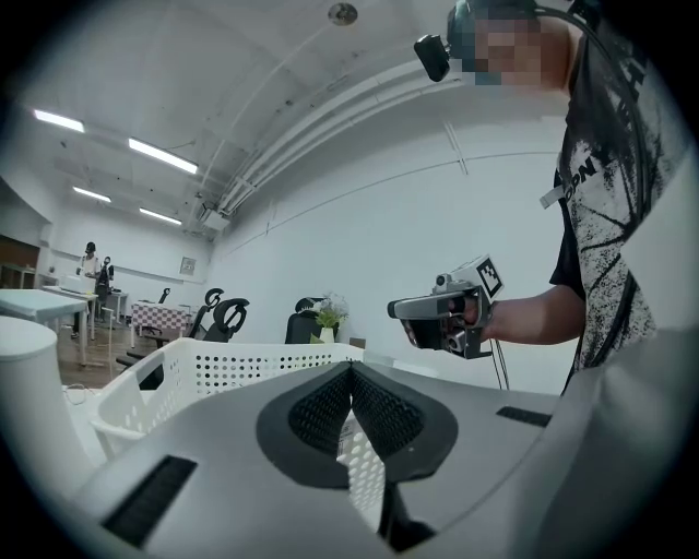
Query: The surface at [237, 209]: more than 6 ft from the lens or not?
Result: Yes.
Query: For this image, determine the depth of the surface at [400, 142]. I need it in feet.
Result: 4.1 ft.
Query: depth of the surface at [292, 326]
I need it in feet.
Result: 4.5 ft.
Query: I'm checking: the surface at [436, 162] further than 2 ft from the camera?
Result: Yes.
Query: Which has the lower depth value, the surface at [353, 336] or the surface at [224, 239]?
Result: The surface at [353, 336].
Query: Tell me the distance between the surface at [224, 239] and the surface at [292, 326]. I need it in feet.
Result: 13.9 ft.
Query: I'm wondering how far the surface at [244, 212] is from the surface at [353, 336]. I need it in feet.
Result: 12.3 ft.
